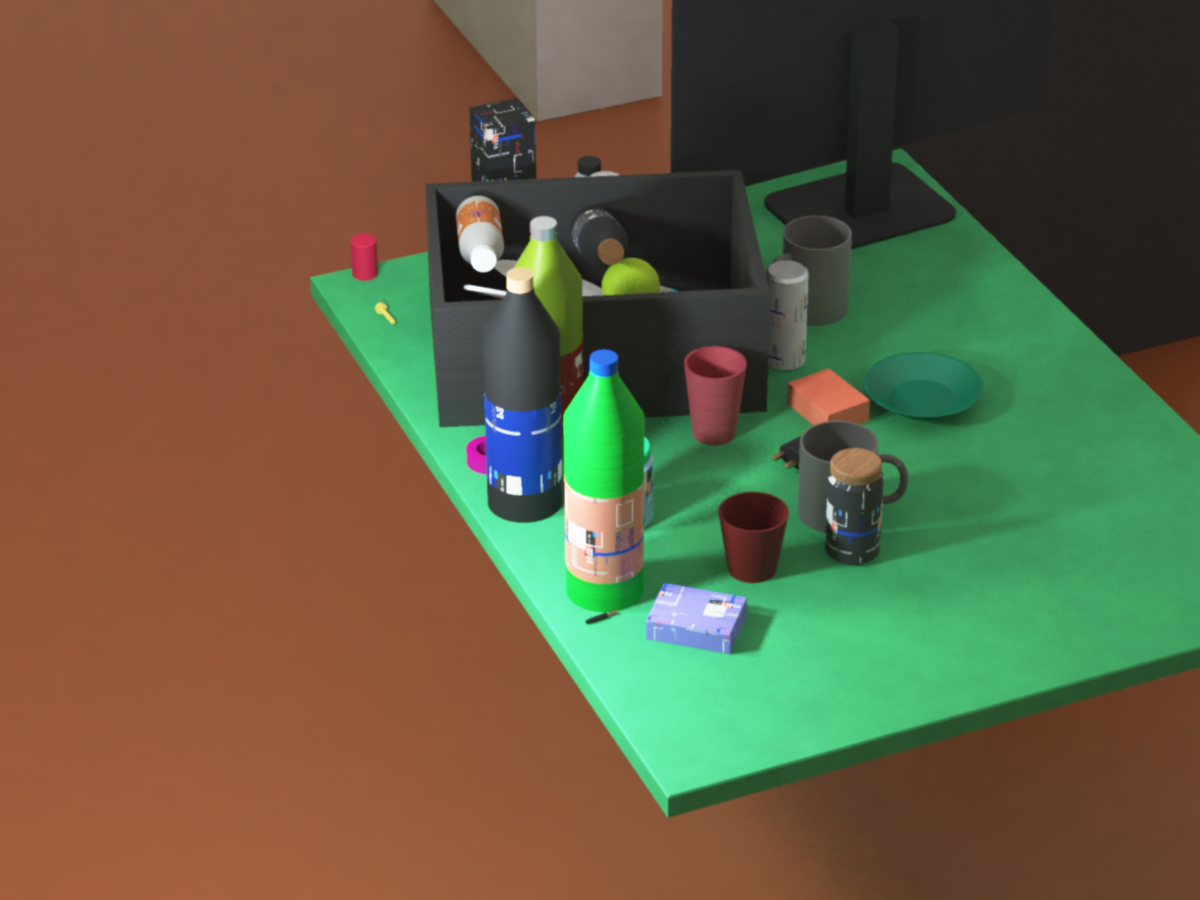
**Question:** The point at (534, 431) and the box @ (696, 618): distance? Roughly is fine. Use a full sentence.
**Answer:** Between the point at (534, 431) and the box @ (696, 618), the distance is 0.3m.

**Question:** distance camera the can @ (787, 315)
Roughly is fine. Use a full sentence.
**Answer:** The camera's distance to the can @ (787, 315) comes out to 4.1m.

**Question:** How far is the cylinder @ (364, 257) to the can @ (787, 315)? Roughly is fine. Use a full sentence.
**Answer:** The distance of the cylinder @ (364, 257) from the can @ (787, 315) is about 0.6m.

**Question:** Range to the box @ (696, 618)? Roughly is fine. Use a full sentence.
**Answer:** From the lens, the box @ (696, 618) is about 3.7m away.

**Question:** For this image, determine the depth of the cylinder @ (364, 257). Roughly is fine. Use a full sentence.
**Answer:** In this image, the depth of the cylinder @ (364, 257) is roughly 4.3m.

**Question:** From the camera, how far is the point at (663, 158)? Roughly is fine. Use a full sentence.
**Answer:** The camera's distance to the point at (663, 158) comes out to 6.1m.

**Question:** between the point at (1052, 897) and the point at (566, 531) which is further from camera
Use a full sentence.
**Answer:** Between the point at (1052, 897) and the point at (566, 531), the more distant from the lens is the point at (1052, 897).

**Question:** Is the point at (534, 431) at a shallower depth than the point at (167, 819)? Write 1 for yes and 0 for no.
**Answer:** 1

